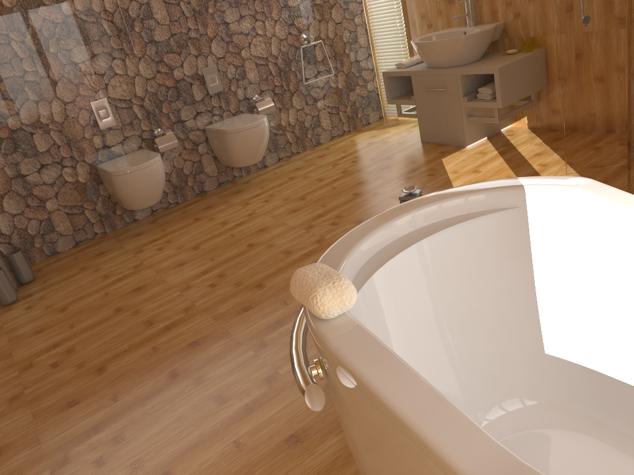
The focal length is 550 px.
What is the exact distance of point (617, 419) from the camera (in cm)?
145

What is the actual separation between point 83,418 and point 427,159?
2818 mm

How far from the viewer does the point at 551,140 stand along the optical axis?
3.76 metres

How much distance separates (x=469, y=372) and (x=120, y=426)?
1.30 meters

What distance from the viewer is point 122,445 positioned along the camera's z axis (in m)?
1.94

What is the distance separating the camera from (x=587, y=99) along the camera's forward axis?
2.94 m

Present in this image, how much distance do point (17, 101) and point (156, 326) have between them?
201 cm

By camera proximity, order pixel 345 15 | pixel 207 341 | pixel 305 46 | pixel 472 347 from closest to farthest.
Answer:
pixel 472 347
pixel 207 341
pixel 305 46
pixel 345 15

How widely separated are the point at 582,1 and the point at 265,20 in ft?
8.25

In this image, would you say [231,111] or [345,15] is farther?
[345,15]

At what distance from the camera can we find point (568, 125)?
300cm

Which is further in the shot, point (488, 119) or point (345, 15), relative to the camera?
point (345, 15)

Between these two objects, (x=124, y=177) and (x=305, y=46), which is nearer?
(x=124, y=177)

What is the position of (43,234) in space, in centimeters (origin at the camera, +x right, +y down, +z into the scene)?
(-193, -2, 386)

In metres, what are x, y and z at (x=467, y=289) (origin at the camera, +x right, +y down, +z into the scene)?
(0.43, 0.15, 1.57)

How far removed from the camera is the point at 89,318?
114 inches

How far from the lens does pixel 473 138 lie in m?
4.03

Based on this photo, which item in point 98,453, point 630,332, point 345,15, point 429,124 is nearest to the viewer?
point 630,332

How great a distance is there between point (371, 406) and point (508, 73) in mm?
3178

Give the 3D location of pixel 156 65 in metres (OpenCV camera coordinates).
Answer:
(-1.18, -1.27, 4.05)

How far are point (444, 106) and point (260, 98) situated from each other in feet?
4.86

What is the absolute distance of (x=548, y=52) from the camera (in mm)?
3745

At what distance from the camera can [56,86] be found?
3.70m
